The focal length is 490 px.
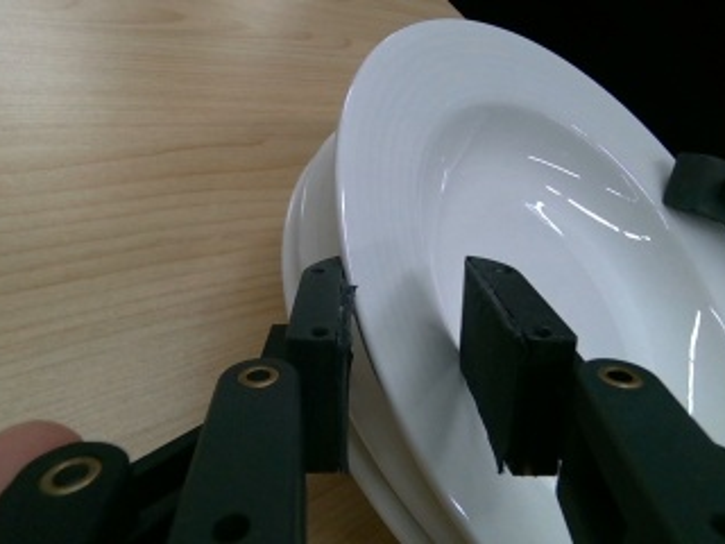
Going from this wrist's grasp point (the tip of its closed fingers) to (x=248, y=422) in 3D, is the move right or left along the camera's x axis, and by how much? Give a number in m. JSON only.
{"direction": "left", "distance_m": 0.024}

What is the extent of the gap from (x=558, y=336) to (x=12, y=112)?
18.7 cm

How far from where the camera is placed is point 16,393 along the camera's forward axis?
0.388 feet

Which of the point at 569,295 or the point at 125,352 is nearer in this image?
the point at 125,352

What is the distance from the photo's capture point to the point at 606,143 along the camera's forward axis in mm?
201

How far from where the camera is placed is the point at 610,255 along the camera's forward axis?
20.7cm

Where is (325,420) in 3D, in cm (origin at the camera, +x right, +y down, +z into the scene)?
(-0.6, 2.4, 7.8)

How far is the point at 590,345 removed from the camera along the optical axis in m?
0.190

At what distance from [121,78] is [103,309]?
0.369 feet

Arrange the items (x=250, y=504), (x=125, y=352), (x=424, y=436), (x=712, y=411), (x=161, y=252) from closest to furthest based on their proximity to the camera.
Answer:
(x=250, y=504), (x=424, y=436), (x=125, y=352), (x=161, y=252), (x=712, y=411)

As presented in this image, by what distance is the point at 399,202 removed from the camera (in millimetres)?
108

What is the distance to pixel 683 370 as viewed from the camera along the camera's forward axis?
0.201m

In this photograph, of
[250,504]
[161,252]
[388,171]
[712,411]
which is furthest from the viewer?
[712,411]

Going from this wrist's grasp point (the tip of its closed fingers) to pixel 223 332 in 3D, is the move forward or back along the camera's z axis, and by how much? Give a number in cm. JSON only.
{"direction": "forward", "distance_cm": 4.1}

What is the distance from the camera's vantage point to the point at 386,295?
0.094 meters

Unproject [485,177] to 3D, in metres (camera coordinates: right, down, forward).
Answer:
(0.045, -0.035, 0.180)

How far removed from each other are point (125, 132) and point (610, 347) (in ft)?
0.676

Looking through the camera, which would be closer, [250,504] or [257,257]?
[250,504]

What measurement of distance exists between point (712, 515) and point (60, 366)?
13.7 cm

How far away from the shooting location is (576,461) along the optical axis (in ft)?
0.217

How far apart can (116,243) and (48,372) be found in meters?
0.046

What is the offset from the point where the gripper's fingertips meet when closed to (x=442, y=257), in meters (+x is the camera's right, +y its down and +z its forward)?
(0.015, -0.012, 0.042)

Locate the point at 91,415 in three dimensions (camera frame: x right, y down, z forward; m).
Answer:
(-0.068, 0.036, 0.123)

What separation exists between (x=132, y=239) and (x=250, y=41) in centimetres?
16.3

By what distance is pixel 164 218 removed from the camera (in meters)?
0.170

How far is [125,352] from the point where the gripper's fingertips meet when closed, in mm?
81

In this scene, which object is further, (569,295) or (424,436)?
(569,295)
